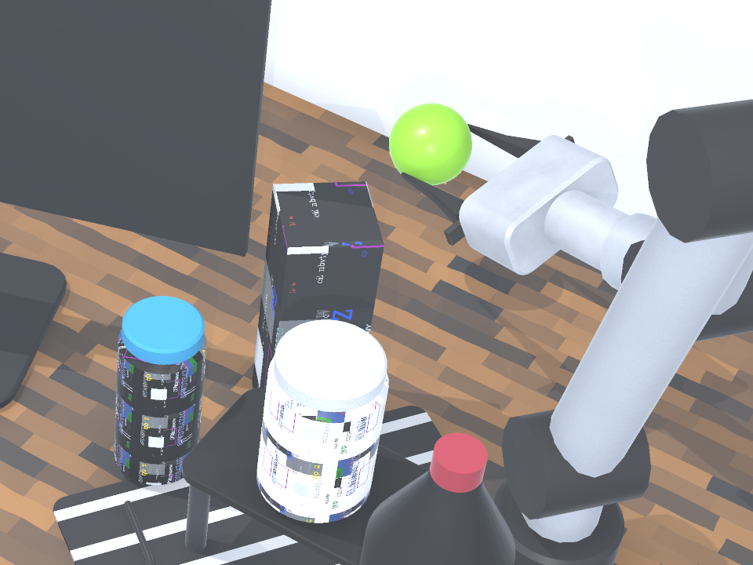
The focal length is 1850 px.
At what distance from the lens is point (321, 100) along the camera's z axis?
174.3 centimetres

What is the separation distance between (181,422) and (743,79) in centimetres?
53.7

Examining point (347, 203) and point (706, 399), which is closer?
point (347, 203)

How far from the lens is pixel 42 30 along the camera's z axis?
1266 mm

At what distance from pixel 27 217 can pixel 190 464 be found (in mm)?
383

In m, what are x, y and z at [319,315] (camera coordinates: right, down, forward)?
(-0.041, 0.023, 1.331)

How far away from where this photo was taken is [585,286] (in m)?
1.606

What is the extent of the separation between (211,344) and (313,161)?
258 mm

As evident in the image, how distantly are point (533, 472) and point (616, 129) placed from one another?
1.339ft

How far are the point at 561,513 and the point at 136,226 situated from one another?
1.226 feet

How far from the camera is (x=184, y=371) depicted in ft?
4.267

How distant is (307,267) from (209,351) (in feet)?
0.743

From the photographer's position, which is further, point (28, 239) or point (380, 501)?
point (28, 239)

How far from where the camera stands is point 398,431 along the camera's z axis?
1.451 metres

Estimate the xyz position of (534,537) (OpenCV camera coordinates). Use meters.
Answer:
(0.114, 0.185, 1.343)

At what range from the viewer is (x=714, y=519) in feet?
4.681

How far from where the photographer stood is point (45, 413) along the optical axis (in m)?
1.425

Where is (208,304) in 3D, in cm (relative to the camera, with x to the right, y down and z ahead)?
(-13.9, 1.9, 153.4)

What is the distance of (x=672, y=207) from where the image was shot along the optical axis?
1048 millimetres

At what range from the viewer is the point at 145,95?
1.285 meters
